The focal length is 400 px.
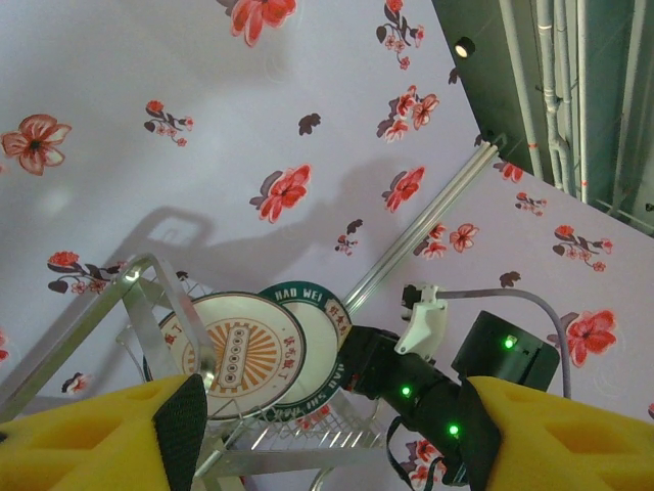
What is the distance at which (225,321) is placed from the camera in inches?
19.80

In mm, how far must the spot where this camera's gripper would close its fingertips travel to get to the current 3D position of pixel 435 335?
352

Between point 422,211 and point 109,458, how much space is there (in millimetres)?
928

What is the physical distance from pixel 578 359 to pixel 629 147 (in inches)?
155.28

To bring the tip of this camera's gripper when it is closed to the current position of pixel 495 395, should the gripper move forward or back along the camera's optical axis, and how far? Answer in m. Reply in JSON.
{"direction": "back", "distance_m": 0.018}

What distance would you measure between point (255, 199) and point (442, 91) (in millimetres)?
416

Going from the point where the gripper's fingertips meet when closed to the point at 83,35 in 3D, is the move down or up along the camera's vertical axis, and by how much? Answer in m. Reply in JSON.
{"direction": "up", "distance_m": 0.245}

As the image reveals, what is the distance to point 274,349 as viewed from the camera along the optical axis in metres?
0.475

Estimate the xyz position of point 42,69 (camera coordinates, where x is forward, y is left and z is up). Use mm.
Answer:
(405, 290, 179)

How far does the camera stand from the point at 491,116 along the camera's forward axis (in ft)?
11.398

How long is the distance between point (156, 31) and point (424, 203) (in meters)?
0.654

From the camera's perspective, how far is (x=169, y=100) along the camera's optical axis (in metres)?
0.492

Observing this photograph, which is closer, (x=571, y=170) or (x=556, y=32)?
(x=556, y=32)

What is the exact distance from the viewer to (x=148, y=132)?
1.634ft

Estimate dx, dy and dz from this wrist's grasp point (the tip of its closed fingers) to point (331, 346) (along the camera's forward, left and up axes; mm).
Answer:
(408, -5, -97)

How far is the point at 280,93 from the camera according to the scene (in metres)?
0.573

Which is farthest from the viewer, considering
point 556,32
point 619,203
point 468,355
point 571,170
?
point 619,203

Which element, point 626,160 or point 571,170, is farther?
point 626,160

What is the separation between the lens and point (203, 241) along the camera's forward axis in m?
0.639

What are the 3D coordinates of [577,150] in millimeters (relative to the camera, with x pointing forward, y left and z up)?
(2987, -1883, 707)

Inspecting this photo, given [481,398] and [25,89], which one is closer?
[481,398]

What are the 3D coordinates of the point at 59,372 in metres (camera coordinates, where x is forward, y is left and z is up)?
(0.614, 0.413, -0.197)

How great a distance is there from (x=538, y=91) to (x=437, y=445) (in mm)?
3103

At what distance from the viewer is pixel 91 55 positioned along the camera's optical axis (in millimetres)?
421

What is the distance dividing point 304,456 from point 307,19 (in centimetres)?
54.0

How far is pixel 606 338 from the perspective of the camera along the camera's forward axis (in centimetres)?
70.3

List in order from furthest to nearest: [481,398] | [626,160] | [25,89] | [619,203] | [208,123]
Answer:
[619,203] → [626,160] → [208,123] → [25,89] → [481,398]
